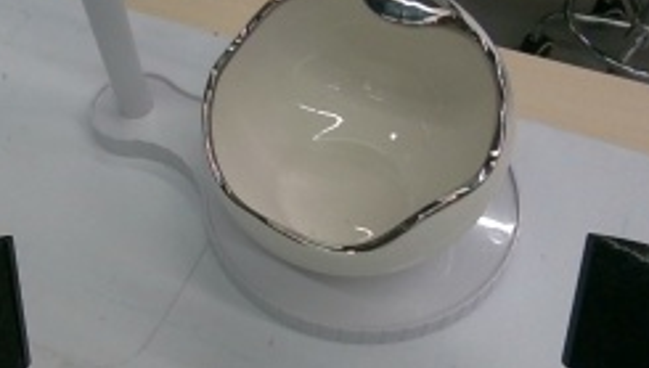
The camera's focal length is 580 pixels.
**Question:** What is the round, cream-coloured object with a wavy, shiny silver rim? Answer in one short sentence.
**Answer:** It is a bowl.

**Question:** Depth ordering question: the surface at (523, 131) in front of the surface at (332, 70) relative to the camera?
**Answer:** no

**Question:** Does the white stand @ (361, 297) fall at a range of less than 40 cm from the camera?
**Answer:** yes

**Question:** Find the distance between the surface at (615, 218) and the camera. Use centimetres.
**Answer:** 33.3

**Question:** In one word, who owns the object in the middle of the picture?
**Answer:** Unknown

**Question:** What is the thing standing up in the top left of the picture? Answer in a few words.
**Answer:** A white upright post

